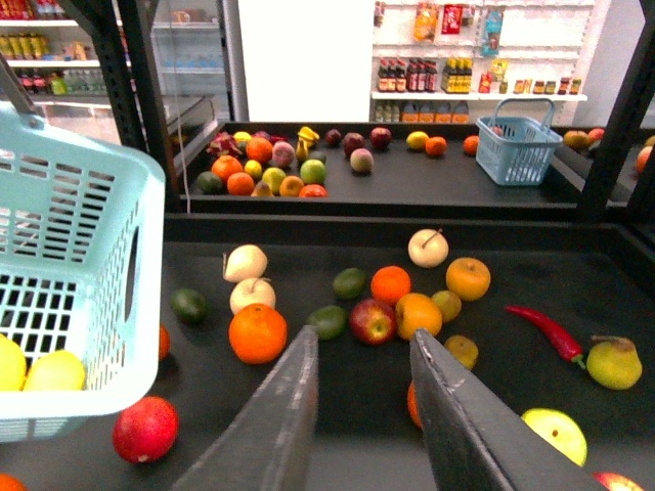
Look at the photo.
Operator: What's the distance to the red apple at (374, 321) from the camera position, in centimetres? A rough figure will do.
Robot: 70 centimetres
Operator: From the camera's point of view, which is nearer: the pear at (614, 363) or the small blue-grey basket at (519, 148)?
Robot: the pear
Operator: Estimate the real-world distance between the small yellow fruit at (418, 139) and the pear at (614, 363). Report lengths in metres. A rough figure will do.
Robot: 1.15 metres
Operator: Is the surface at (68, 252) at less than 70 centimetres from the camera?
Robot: yep
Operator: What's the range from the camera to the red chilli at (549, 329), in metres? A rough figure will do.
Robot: 0.73 metres
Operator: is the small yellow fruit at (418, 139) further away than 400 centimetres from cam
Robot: nope
